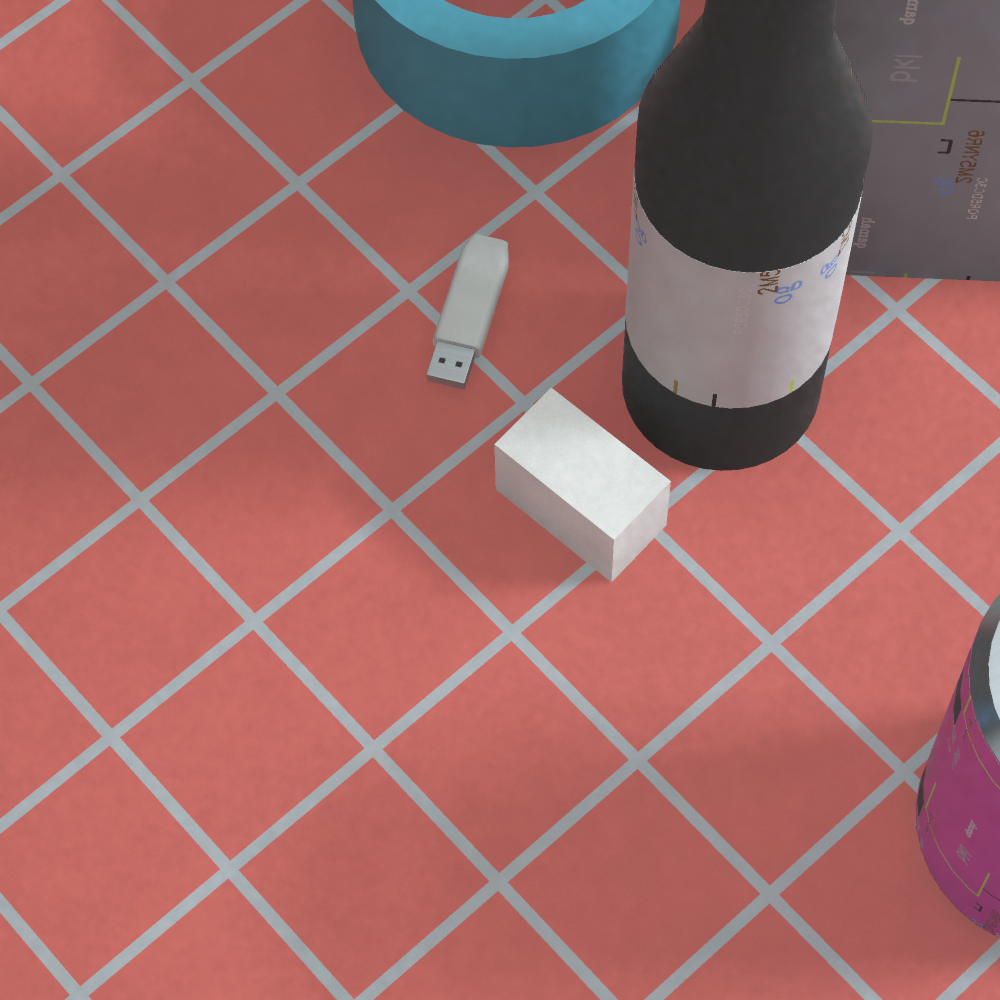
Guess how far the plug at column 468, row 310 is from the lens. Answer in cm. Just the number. 80.0
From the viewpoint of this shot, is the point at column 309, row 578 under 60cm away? no
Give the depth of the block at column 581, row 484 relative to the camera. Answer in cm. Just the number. 75.0
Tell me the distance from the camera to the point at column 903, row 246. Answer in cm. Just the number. 79.5
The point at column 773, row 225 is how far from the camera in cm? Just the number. 66.1
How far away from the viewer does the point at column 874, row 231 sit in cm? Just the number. 78.9
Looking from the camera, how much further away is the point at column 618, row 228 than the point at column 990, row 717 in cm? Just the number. 18.8
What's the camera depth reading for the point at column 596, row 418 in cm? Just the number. 79.3
